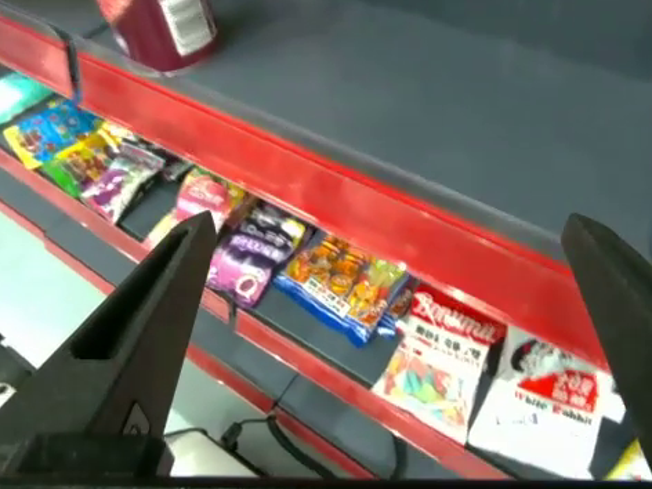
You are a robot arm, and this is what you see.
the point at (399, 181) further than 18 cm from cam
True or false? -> True.
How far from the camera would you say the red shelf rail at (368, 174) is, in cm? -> 23.7 cm.
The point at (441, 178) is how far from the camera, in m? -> 0.226 m.
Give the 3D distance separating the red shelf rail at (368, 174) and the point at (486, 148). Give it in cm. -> 6.5 cm.
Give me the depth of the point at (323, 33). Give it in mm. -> 316 mm.
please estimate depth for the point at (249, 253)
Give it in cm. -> 70.1 cm.
